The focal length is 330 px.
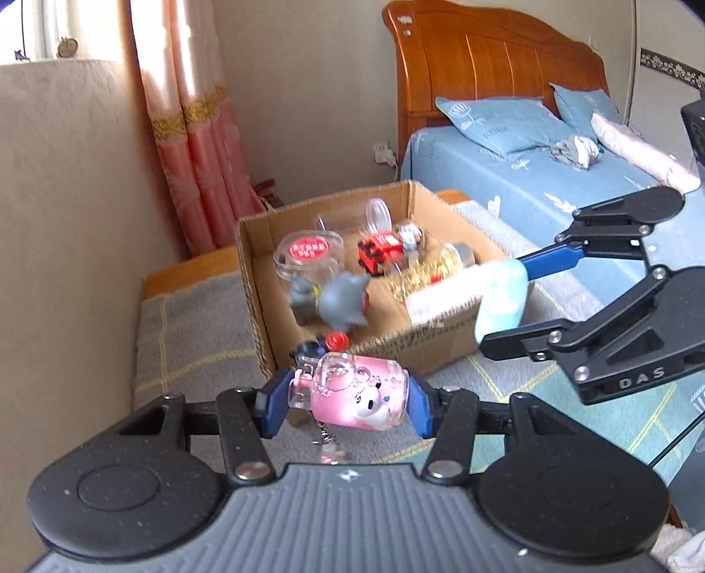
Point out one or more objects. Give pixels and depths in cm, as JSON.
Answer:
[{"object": "blue-sheeted bed", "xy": [507, 176], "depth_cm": 87.4}, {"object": "pink curtain", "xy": [194, 146], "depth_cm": 57.6}, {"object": "wooden headboard", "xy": [485, 62], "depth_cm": 114.7}]

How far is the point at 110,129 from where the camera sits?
36.4cm

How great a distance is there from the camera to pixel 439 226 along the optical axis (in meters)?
0.412

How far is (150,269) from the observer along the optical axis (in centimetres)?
47.7

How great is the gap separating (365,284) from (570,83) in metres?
2.069

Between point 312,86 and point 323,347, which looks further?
point 312,86

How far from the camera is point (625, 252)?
0.459 feet

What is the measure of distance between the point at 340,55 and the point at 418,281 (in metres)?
1.242

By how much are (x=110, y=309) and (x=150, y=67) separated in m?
0.484

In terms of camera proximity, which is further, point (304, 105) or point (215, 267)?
point (304, 105)

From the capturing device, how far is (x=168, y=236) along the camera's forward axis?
633 mm

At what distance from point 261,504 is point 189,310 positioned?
37.1 centimetres

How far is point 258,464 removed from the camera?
0.204 feet

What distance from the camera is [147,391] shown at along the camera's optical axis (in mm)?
290

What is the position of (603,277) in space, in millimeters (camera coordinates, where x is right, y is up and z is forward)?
(600, 45, 600)

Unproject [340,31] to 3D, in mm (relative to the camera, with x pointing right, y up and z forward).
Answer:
(-31, 1080, 1025)

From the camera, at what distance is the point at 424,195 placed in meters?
0.421

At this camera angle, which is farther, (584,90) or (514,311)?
(584,90)
